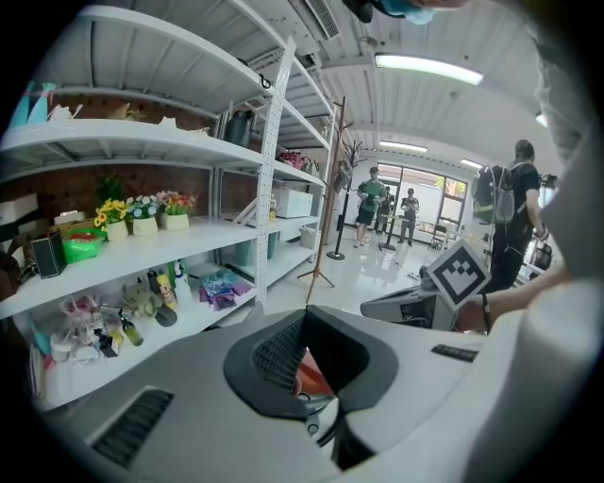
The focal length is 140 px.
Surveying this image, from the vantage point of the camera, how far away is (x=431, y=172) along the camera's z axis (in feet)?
12.715

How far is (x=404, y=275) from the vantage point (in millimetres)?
1812

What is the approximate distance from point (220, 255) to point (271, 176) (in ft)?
2.877

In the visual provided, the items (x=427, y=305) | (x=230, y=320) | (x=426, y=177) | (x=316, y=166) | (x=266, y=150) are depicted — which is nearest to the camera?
(x=427, y=305)

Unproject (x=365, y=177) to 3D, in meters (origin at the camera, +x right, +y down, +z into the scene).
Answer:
(2.109, -2.210, 4.586)

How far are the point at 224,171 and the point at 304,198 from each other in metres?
0.782

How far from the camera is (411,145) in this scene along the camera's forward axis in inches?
102.90

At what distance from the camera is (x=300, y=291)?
1256 millimetres

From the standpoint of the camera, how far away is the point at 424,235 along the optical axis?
439.7 centimetres

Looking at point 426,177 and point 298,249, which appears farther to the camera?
point 426,177

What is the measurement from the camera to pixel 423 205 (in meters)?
4.306

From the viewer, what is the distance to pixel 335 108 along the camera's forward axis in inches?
51.68

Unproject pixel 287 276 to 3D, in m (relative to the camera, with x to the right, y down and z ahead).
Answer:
(-0.194, 0.386, 1.461)

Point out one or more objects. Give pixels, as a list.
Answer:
- shelves [142, 141]

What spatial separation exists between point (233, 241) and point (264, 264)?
1.095 feet

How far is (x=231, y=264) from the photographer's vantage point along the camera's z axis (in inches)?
46.18

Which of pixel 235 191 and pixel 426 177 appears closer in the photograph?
pixel 235 191

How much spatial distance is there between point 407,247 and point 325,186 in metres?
3.337
